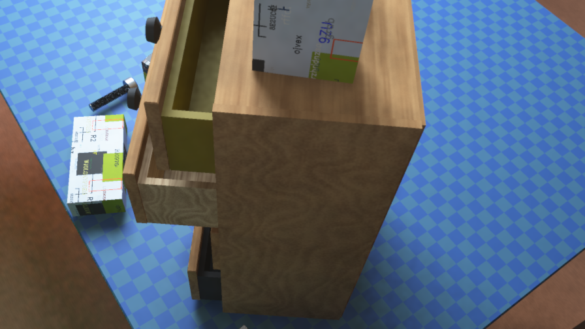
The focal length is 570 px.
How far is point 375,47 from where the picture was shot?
0.522 m

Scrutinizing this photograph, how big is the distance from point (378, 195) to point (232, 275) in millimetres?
261

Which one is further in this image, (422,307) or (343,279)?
(422,307)

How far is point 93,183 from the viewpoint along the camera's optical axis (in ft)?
2.960

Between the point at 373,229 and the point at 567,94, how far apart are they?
2.433 feet

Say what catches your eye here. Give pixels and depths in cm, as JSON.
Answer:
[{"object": "bolt", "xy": [113, 94], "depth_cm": 103.1}, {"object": "box", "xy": [98, 165], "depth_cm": 92.1}]

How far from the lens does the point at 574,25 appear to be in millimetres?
2550

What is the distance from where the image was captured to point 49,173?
3.126ft

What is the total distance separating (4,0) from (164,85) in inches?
34.22

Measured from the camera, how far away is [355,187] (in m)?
0.550

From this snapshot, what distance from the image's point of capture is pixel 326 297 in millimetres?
780

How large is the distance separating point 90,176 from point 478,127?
69.9cm

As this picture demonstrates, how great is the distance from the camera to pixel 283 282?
2.440ft

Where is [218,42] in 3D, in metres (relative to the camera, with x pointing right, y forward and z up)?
(-0.086, 0.663, 0.141)

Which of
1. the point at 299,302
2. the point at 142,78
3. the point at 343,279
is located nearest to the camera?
the point at 343,279

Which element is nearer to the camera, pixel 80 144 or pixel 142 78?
pixel 80 144

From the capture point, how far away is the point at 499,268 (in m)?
0.921

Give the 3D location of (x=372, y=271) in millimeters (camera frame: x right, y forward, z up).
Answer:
(125, 900, -168)
